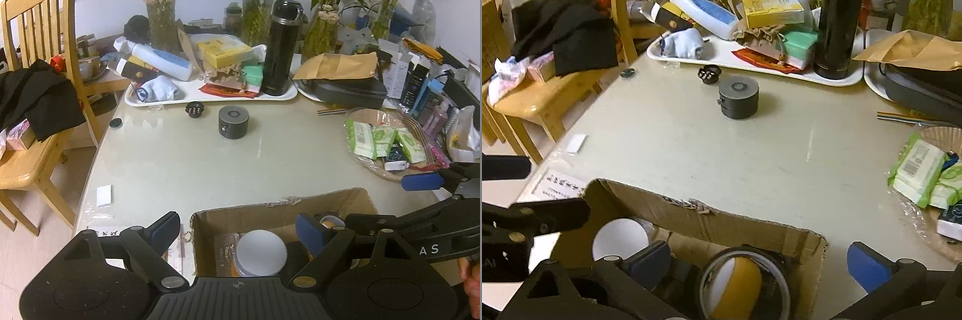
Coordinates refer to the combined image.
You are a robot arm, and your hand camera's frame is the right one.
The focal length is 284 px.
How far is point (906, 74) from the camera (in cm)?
35.7
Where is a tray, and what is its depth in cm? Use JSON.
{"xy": [722, 59], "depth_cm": 50.4}
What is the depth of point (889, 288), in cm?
7.1
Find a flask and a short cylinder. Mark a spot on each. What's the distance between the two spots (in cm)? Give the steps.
Flask: at (841, 12), depth ≈ 36.9 cm
Short cylinder: at (739, 97), depth ≈ 38.0 cm
Gap in the image plane ≈ 20.8 cm
Depth gap = 38.0 − 36.9 = 1.1 cm
Total distance = √(gap in the image plane² + depth gap²) = √(20.8² + 1.1²) = 20.8 cm
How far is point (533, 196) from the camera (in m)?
0.32
